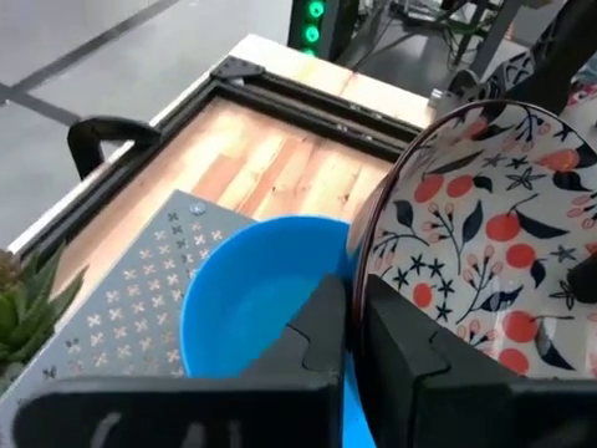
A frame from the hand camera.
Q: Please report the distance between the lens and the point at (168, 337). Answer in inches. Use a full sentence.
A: Relative to the camera, the point at (168, 337) sits at a depth of 8.7 inches.
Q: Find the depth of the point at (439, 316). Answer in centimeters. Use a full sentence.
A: Measured from the camera, the point at (439, 316) is 14.8 centimeters away.
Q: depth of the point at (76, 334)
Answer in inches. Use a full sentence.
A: In camera coordinates, the point at (76, 334) has a depth of 8.4 inches.
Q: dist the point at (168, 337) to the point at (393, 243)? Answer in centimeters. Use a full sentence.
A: The segment joining the point at (168, 337) and the point at (393, 243) has a length of 14.3 centimeters.
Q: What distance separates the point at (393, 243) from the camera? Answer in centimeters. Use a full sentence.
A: The point at (393, 243) lies at roughly 14.1 centimeters from the camera.
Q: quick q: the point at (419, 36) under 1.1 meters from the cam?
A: No.
